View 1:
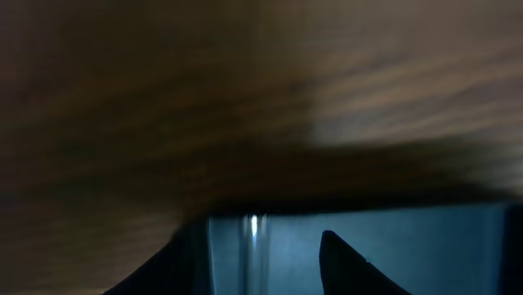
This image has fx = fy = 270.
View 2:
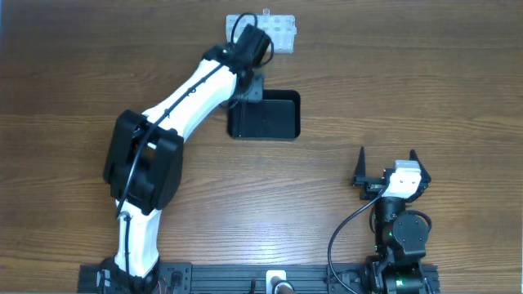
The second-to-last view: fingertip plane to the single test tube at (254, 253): 0.04 m
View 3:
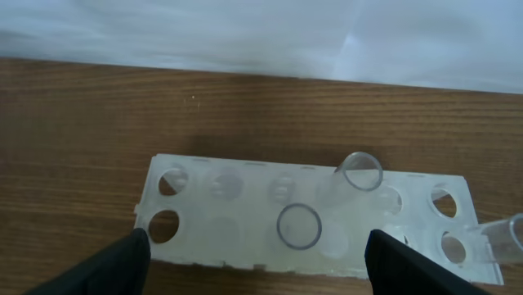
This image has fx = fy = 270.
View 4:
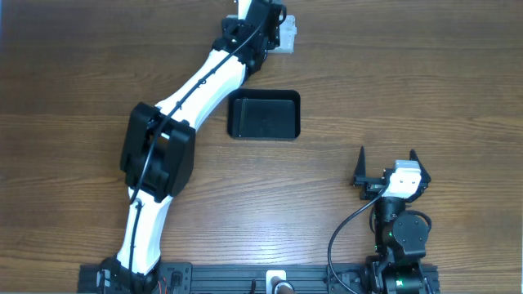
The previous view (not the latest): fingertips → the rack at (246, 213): 0.04 m
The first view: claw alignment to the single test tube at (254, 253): left 0.00 m, down 0.05 m
